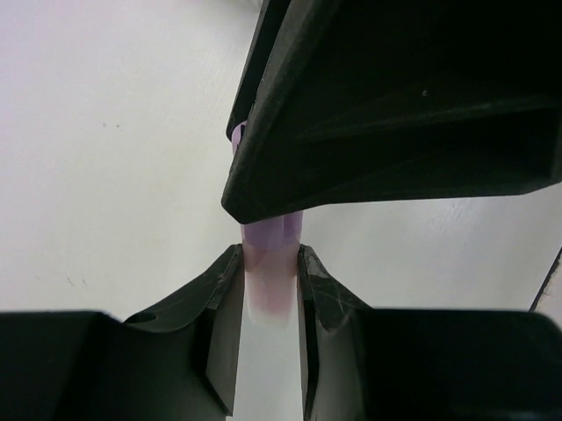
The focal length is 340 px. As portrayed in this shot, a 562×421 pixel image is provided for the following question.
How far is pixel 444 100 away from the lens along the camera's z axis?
6.1cm

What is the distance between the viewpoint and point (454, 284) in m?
0.37

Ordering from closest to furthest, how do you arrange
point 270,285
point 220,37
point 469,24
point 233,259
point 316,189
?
point 469,24
point 316,189
point 233,259
point 270,285
point 220,37

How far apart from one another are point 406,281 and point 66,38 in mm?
454

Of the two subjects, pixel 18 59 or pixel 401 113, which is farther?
pixel 18 59

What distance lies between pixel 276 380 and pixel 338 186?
35.5 centimetres

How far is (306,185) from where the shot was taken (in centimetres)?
8.6

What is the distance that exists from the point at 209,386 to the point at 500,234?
1.268 ft

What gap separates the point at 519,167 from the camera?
6.9 centimetres

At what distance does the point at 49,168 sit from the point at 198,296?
1.248ft

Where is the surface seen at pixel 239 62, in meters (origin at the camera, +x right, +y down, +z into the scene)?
(-0.047, -0.162, 0.363)

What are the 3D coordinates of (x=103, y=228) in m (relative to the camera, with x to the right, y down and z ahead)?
(-0.200, 0.015, 0.379)

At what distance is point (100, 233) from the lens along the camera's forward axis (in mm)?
379

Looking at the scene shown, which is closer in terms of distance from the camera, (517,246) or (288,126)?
(288,126)

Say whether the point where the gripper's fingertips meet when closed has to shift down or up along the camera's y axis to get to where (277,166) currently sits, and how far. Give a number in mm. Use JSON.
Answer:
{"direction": "up", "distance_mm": 28}

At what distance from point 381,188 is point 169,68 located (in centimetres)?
35.2

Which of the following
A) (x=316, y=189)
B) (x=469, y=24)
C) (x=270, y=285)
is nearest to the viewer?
(x=469, y=24)

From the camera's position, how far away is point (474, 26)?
2.12 inches

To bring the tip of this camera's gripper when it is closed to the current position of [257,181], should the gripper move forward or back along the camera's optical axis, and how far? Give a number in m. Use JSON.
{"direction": "back", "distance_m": 0.064}

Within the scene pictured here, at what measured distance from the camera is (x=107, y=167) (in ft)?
1.23

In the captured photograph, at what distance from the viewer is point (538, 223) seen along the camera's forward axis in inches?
14.41

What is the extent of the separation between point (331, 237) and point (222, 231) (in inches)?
4.67

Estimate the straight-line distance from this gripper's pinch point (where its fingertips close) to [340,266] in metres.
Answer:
0.24

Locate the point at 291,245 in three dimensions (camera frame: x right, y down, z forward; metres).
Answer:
(0.003, 0.012, 0.140)

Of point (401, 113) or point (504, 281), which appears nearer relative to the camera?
point (401, 113)

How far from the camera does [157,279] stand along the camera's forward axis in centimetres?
38.1

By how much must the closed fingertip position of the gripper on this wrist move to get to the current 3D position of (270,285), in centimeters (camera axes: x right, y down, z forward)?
(0.0, 1.6, 0.9)
